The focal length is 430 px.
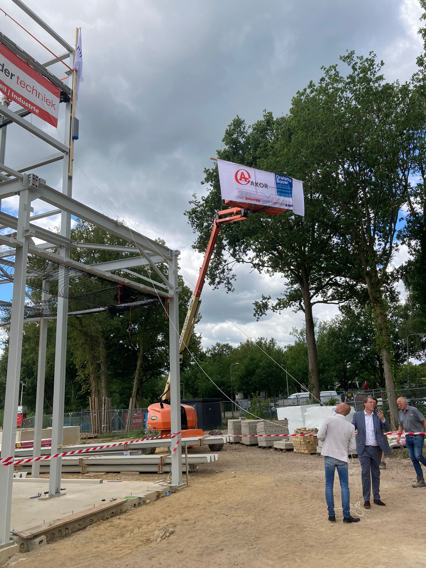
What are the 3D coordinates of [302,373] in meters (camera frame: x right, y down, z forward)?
(12.23, 12.23, 58.28)

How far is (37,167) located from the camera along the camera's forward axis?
1084cm

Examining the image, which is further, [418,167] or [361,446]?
[418,167]

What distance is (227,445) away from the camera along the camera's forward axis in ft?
65.2

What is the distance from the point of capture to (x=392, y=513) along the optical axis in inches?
286

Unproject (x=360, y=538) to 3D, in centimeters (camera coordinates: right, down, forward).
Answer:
(207, 356, 599)

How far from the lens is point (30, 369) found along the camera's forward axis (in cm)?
5284

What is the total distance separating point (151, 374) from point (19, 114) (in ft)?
107

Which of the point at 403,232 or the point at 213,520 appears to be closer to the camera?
the point at 213,520

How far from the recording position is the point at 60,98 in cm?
1061

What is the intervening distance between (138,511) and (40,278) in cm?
540

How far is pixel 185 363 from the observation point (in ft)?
127

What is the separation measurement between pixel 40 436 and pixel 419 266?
18985 mm

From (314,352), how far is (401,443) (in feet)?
39.4

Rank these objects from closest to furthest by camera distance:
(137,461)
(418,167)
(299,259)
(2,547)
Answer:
(2,547) < (137,461) < (418,167) < (299,259)

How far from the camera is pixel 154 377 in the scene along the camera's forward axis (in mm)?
54531

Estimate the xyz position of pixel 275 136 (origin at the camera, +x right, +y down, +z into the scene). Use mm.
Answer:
(4147, -9792, 28359)

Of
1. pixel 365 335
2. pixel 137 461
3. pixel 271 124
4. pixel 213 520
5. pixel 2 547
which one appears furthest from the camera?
pixel 365 335

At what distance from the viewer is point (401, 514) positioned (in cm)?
721

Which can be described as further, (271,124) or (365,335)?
(365,335)

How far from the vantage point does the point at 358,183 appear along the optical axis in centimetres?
1889

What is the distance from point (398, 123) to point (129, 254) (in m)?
20.1

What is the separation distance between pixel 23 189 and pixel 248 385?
4969 centimetres
